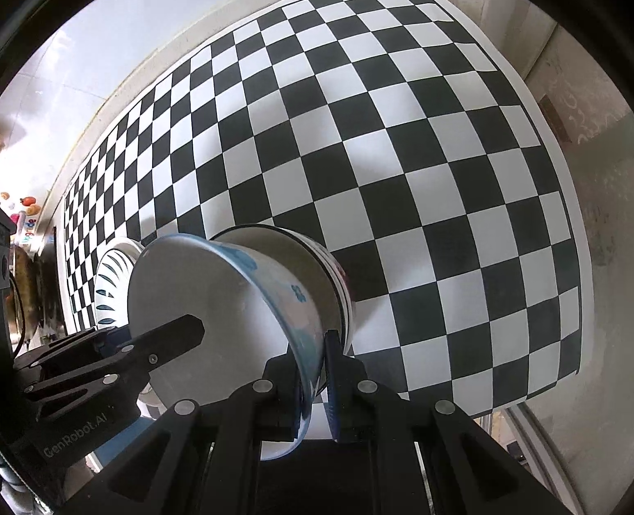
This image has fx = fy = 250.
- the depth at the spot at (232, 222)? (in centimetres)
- Approximately 22.5 centimetres.
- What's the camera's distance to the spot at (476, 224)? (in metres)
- Approximately 0.167 metres.
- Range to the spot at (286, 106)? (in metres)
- Approximately 0.206 metres.
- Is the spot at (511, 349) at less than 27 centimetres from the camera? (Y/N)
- Y.
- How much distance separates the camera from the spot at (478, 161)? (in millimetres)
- Approximately 164 millimetres.
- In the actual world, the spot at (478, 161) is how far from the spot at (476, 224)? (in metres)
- Approximately 0.053 metres.
